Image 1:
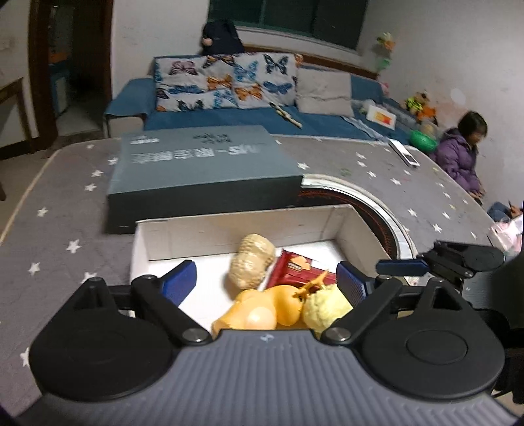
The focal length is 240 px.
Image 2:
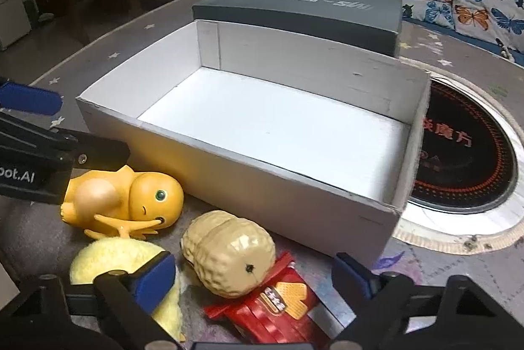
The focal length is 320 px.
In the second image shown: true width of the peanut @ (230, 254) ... 4.3 cm
